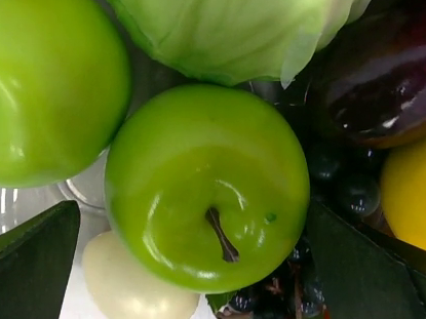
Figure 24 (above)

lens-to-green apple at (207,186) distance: 4.9 inches
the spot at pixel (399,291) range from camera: 3.3 inches
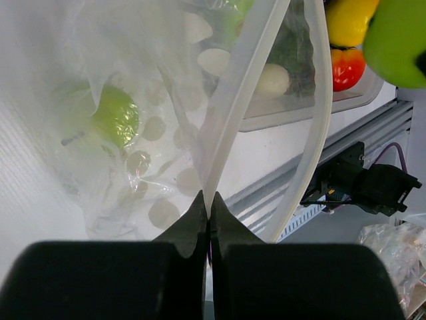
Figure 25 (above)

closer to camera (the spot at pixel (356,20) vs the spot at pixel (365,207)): The spot at pixel (356,20)
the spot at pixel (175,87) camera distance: 13.1 inches
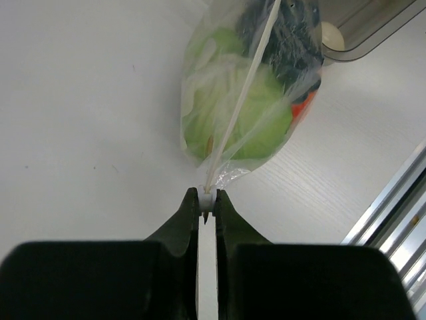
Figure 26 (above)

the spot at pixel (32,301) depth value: 1.1 inches
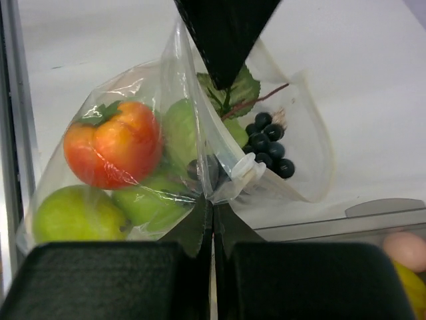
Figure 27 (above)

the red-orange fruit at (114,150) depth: 7.6 inches
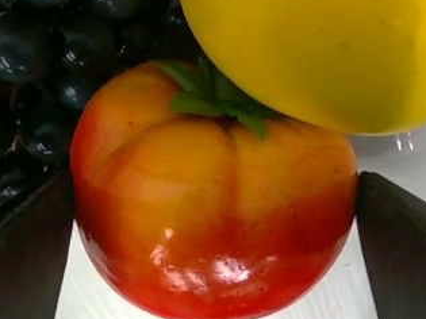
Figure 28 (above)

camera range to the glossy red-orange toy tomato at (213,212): 4.5 inches
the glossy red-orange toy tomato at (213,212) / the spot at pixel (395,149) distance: 4.1 inches
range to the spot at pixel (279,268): 4.8 inches
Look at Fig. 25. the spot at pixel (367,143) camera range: 23.5 inches
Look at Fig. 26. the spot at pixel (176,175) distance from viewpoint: 14.8 inches
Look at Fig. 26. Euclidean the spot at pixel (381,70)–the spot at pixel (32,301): 17.8 inches
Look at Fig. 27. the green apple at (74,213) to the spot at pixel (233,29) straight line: 7.0 inches
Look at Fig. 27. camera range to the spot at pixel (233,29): 6.0 inches
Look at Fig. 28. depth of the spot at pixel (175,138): 4.7 inches
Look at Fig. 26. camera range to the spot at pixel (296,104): 8.4 inches
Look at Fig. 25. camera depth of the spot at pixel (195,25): 12.6 inches
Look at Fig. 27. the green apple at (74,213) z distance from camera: 8.0 inches
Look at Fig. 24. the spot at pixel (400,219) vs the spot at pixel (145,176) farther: The spot at pixel (400,219)
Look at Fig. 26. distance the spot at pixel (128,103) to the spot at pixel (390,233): 16.4 inches
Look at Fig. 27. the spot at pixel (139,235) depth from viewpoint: 7.9 inches
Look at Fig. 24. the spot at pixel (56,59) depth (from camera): 4.7 inches
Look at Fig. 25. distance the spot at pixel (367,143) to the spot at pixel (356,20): 13.2 inches
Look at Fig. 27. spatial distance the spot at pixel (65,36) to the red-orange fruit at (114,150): 13.4 inches
